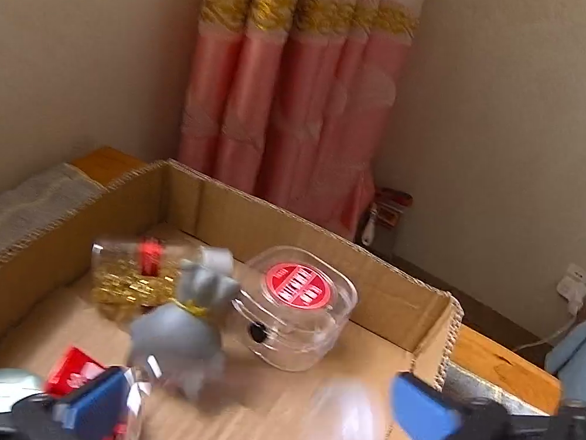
The translation of the cardboard box @ (24,306) that puts it where the grey toy @ (180,332) is, in camera coordinates, is 11.3cm right, 1.1cm down and 2.3cm back.
To reach the white plastic container @ (294,304), the cardboard box @ (24,306) would have to move horizontally in the image, toward the right.
